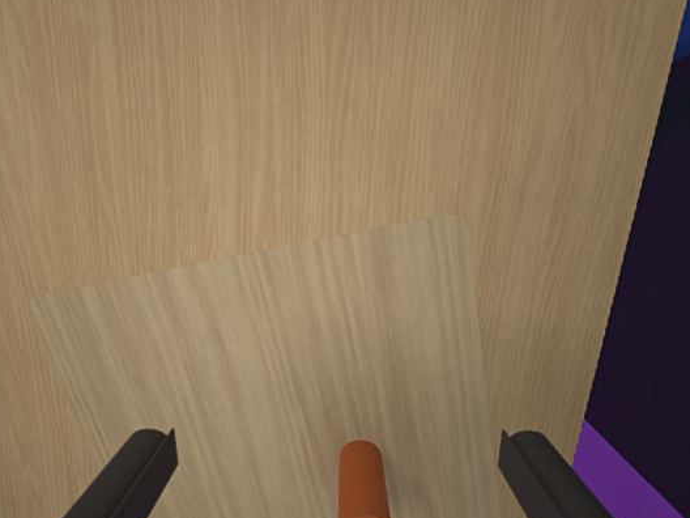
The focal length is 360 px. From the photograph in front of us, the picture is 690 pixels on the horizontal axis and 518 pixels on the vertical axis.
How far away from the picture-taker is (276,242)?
271mm

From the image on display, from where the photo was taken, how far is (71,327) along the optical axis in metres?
0.283

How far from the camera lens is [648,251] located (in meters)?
0.652

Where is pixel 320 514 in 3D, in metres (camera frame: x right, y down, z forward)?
(-0.023, 0.235, 0.323)

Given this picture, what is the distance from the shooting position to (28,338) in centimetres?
28.6

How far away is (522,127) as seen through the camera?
25.6 cm

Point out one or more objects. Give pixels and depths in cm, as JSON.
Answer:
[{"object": "cylinder", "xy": [363, 501], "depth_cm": 24.6}]

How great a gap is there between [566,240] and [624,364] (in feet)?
1.915

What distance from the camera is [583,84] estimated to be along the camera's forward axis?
250mm

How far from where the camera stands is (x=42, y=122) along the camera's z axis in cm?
25.2

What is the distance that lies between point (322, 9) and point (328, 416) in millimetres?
299

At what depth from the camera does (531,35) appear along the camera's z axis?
0.244m

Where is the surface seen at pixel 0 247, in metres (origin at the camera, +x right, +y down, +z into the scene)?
(-0.265, -0.008, 0.270)
